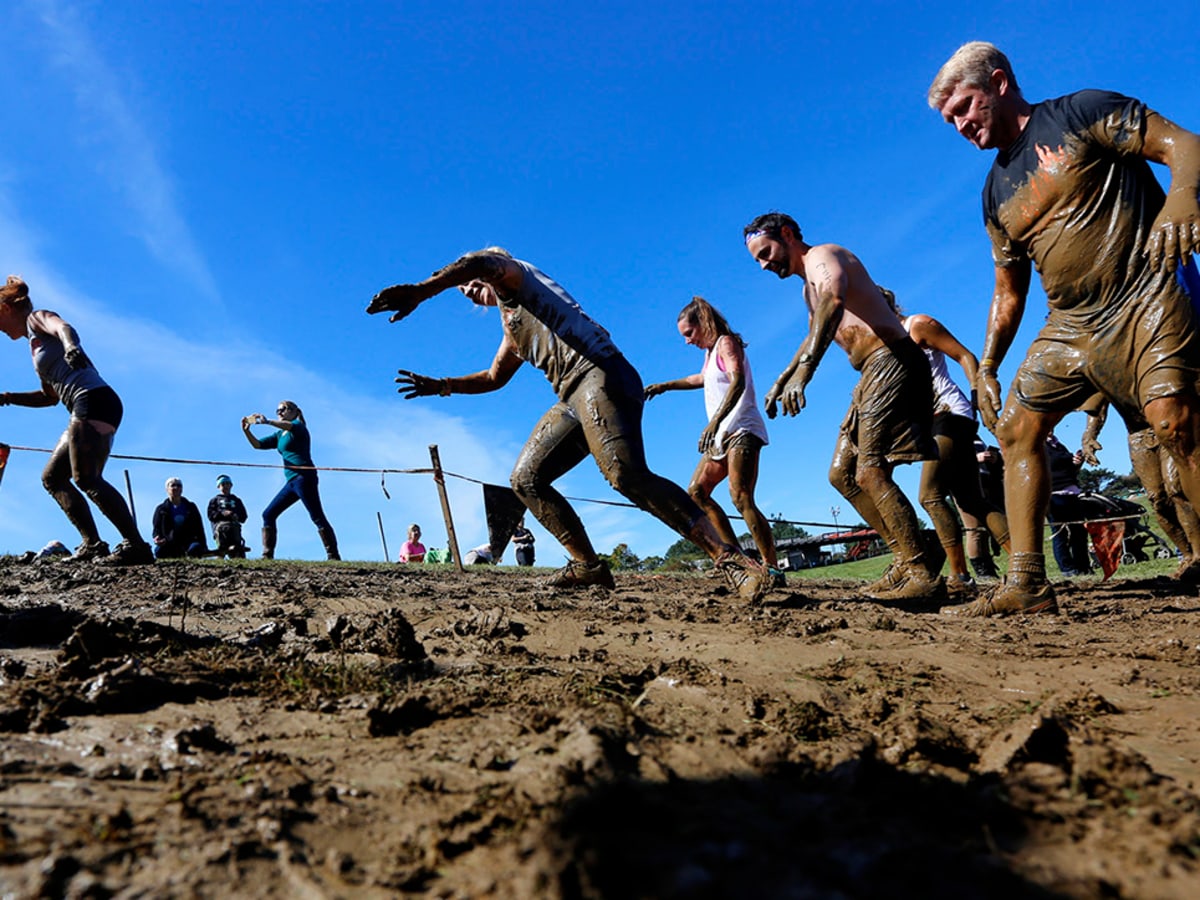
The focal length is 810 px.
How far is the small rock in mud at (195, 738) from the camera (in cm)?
185.4
